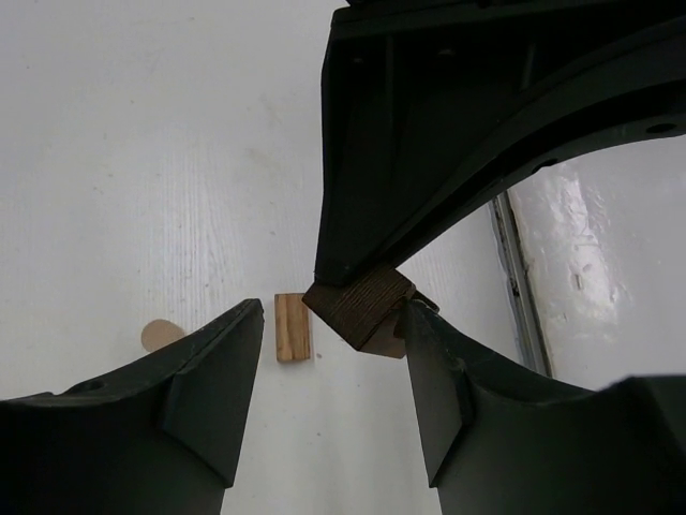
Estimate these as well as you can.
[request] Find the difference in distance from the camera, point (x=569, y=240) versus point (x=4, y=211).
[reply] That's about 9.7 centimeters.
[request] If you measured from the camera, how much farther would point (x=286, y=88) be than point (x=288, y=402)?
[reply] Point (x=286, y=88) sits 8.3 centimeters further back.
